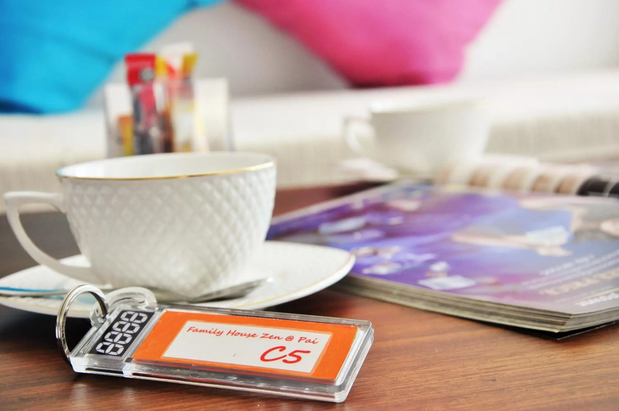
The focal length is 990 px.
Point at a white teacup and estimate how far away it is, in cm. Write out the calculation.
Location: (160, 219)
Edge pixels: (12, 226), (272, 211)
Size in pixels = sqrt((272 - 12)^2 + (226 - 211)^2) = 260 px
True size: about 10.3 cm
Distance = focal length * true size / size in pixels = 990 * 10.3 / 260 = 39.2 cm
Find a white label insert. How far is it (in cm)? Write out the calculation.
Location: (248, 346)
Edge pixels: (173, 341), (324, 350)
Size in pixels = sqrt((324 - 173)^2 + (350 - 341)^2) = 151 px
True size: about 5.0 cm
Distance = focal length * true size / size in pixels = 990 * 5.0 / 151 = 32.8 cm
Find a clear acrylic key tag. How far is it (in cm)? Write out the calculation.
Location: (217, 345)
Edge pixels: (56, 327), (363, 359)
Size in pixels = sqrt((363 - 56)^2 + (359 - 327)^2) = 309 px
True size: about 10.3 cm
Distance = focal length * true size / size in pixels = 990 * 10.3 / 309 = 33.0 cm
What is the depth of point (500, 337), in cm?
35.0
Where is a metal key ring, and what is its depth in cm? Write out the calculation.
Location: (65, 311)
Edge pixels: (58, 347), (93, 285)
Size in pixels = sqrt((93 - 58)^2 + (347 - 285)^2) = 71 px
True size: about 2.4 cm
Distance = focal length * true size / size in pixels = 990 * 2.4 / 71 = 33.5 cm
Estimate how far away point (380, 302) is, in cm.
39.7
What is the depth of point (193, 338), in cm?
33.7
